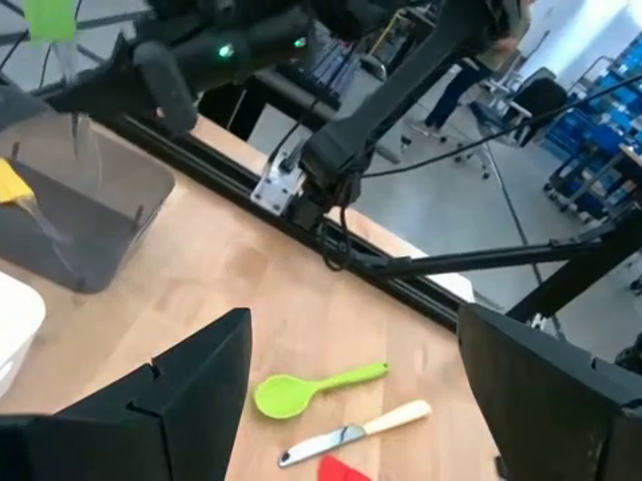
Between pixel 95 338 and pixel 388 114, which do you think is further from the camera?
pixel 388 114

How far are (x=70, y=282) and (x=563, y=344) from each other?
412 mm

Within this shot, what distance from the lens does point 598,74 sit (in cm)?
423.1

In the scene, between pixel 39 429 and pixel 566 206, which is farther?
pixel 566 206

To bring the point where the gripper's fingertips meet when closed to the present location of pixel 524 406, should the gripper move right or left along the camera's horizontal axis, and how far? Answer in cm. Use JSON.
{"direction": "right", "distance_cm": 2.9}

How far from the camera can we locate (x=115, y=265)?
1.282 ft

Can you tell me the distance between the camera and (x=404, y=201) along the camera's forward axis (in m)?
2.98

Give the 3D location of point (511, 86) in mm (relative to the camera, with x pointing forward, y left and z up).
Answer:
(4471, -1953, 1585)

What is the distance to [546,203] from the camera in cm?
471.7

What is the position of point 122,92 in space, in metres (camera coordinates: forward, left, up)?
(0.327, 0.152, 0.113)

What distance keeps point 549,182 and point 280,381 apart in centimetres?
536.3

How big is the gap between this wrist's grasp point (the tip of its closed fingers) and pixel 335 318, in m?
0.45

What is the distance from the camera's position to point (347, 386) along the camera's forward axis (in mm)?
485

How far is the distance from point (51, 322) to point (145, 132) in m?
0.33

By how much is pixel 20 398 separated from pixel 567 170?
215.28 inches

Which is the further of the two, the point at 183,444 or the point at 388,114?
the point at 388,114

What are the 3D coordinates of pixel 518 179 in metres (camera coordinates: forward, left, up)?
(4.841, -2.189, 0.675)

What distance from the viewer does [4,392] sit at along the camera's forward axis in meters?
0.30

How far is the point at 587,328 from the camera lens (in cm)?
302.2

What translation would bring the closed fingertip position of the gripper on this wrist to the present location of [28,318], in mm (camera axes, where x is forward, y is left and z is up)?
(166, 198, -31)

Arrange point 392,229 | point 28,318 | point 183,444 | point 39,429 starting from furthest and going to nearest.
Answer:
point 392,229, point 28,318, point 183,444, point 39,429

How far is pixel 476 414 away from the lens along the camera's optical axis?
0.56 meters

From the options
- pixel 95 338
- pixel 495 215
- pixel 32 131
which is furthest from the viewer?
pixel 495 215

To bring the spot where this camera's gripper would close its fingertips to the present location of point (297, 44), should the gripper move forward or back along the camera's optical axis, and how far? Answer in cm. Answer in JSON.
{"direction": "forward", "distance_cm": 23.5}

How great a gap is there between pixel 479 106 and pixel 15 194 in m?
4.75

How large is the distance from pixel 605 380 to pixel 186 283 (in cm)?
44.5

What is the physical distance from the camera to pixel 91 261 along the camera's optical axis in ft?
1.24
